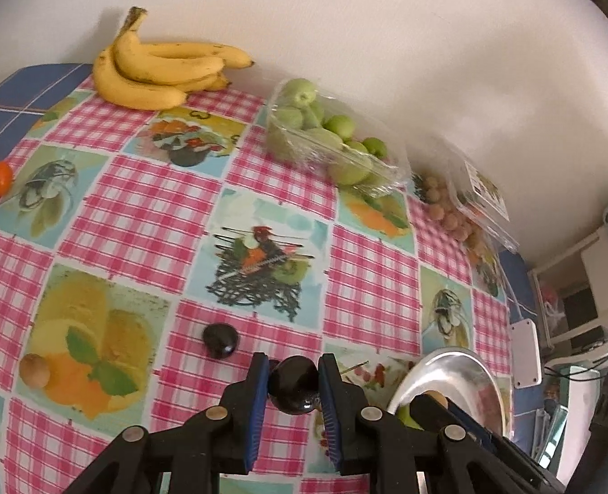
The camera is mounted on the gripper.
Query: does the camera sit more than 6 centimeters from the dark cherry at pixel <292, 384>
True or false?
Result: true
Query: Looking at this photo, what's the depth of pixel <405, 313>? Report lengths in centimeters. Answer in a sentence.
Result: The depth of pixel <405, 313> is 28.2 centimeters.
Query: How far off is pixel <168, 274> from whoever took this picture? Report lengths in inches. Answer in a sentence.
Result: Relative to the camera, pixel <168, 274> sits at a depth of 7.9 inches.
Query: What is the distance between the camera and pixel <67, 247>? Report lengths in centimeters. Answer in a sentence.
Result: The distance between the lens and pixel <67, 247> is 17.1 centimeters.
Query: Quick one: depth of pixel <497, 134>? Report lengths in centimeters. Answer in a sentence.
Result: In this image, the depth of pixel <497, 134> is roughly 36.2 centimeters.
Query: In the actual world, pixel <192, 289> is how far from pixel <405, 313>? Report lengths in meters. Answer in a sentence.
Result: The estimated distance from pixel <405, 313> to pixel <192, 289> is 0.218 meters.
